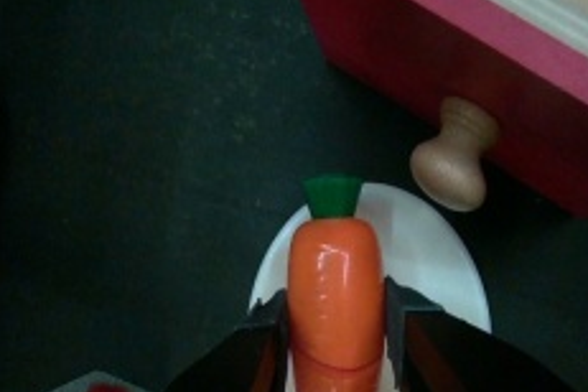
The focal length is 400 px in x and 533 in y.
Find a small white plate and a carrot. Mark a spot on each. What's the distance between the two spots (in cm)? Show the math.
Small white plate: at (421, 250), depth: about 16.9 cm
Carrot: at (334, 281), depth: about 12.8 cm
Gap in the image plane: about 3.9 cm
Depth gap = 16.9 - 12.8 = 4.1 cm
Straight-line distance = sqrt(gap in the image plane^2 + depth gap^2) = sqrt(3.9^2 + 4.1^2) = 5.7 cm
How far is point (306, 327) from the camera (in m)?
0.13
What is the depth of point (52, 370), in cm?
21.7
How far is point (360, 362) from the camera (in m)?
0.13
